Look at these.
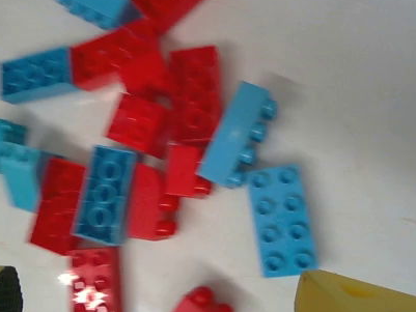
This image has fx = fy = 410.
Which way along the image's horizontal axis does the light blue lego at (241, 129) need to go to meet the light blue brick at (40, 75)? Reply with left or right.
left
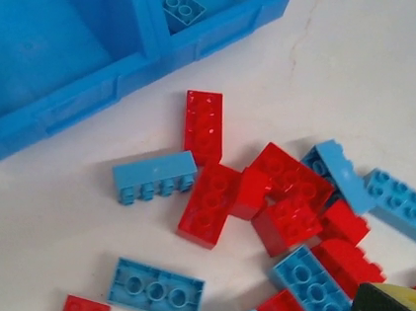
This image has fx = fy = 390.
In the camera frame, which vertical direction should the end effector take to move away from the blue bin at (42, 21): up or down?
down
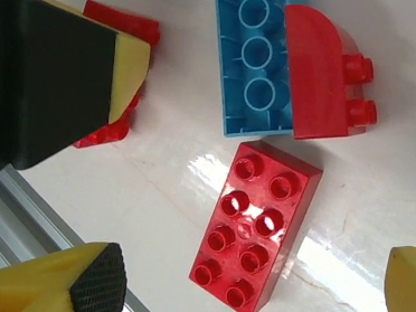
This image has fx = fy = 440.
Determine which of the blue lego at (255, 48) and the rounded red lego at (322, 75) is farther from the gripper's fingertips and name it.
blue lego
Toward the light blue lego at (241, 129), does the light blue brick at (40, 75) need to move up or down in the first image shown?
down
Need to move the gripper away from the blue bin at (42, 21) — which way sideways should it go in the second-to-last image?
right
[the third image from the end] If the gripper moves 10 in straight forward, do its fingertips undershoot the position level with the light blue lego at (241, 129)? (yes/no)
No
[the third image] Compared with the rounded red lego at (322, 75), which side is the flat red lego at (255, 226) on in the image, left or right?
left
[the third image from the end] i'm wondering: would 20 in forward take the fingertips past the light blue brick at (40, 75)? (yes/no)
Yes
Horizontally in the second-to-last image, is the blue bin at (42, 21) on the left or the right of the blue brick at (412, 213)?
left
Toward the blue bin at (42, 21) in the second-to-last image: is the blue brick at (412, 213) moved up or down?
up
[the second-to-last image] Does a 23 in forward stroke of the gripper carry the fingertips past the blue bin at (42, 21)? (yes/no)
Yes
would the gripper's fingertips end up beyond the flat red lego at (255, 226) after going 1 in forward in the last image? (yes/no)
No
